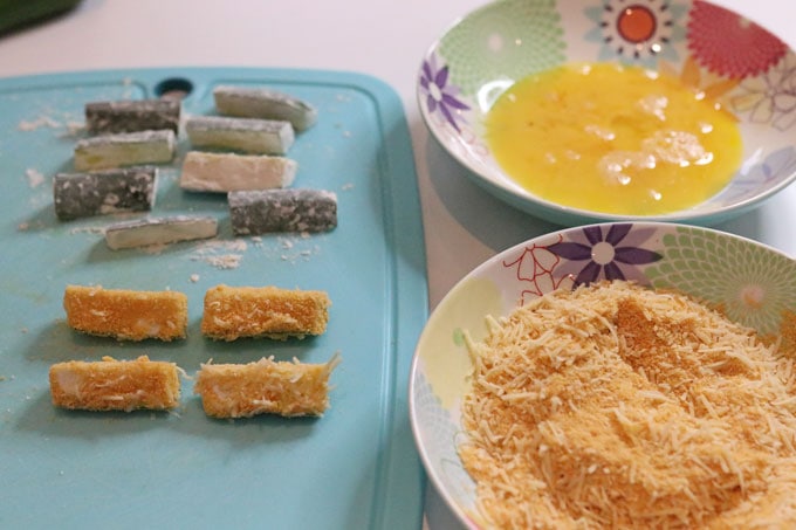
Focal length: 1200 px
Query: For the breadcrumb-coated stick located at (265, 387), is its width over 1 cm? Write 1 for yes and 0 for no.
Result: 1
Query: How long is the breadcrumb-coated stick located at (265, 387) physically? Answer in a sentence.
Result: The actual length of the breadcrumb-coated stick located at (265, 387) is close to 6.3 cm.
